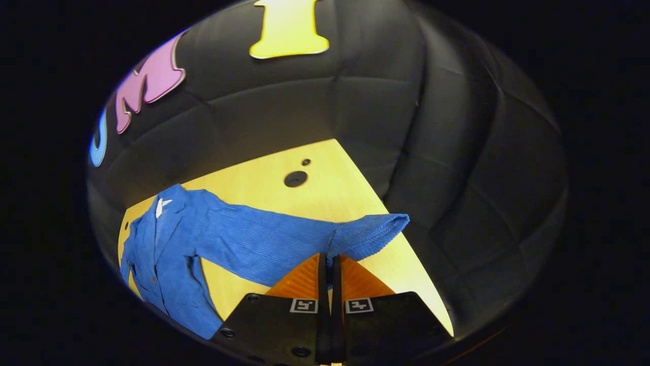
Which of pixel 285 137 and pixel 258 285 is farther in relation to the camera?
pixel 285 137

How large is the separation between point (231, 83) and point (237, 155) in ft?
0.785

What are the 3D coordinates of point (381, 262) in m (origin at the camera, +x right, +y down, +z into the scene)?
(0.074, 0.115, 0.189)

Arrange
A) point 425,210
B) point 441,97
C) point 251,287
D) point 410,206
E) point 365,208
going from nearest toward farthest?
point 251,287 → point 365,208 → point 441,97 → point 425,210 → point 410,206

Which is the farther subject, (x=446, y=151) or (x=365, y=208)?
(x=446, y=151)

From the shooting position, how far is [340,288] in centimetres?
8.2

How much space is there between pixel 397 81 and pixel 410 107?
12.1 centimetres

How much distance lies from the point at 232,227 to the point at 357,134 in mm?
441

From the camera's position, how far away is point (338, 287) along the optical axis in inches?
3.30

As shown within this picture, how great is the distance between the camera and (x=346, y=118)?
1.392 ft

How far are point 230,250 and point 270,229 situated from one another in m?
0.088

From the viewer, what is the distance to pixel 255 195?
1.039ft

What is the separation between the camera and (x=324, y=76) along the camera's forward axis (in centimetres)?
30.4

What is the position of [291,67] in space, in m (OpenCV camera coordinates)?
(-0.078, -0.304, 0.262)

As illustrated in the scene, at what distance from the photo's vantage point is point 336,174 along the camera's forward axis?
13.53 inches

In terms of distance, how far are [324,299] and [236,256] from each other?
210mm

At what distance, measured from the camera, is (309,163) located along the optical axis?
383 millimetres

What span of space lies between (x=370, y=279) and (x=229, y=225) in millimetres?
268

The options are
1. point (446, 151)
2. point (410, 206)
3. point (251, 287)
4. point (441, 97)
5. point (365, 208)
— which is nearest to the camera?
point (251, 287)

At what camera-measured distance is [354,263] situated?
0.395 feet

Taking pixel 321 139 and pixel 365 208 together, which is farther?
pixel 321 139

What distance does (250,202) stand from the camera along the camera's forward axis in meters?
0.303

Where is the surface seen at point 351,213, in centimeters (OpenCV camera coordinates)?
(4.0, 4.9, 26.2)
